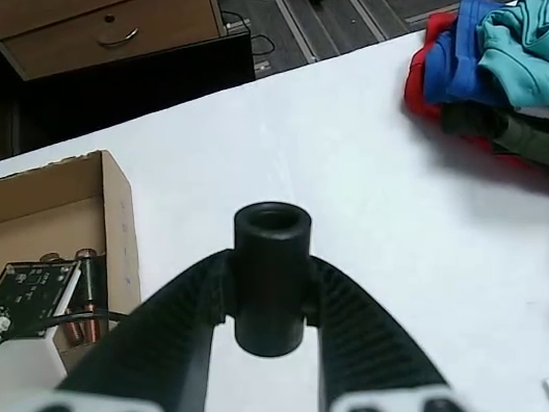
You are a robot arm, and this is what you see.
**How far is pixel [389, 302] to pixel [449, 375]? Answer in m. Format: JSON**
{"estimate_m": 0.06}

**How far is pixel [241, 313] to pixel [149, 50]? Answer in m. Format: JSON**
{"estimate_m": 1.23}

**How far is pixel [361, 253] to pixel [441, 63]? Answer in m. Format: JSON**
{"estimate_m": 0.17}

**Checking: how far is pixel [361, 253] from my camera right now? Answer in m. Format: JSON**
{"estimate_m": 0.35}

